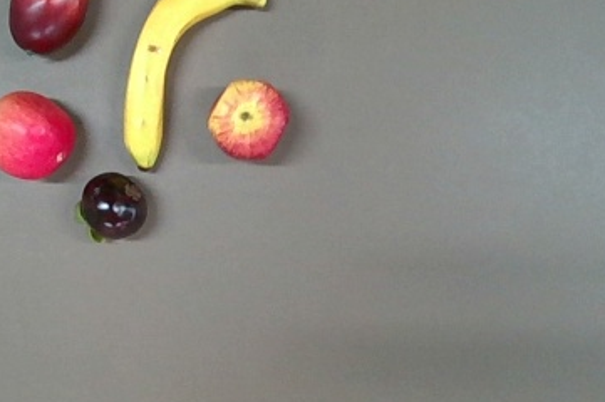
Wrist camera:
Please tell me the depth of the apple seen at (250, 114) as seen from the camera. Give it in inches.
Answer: Relative to the camera, the apple seen at (250, 114) sits at a depth of 21.3 in.
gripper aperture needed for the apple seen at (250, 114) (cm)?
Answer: The real width of the apple seen at (250, 114) is roughly 6.2 cm.
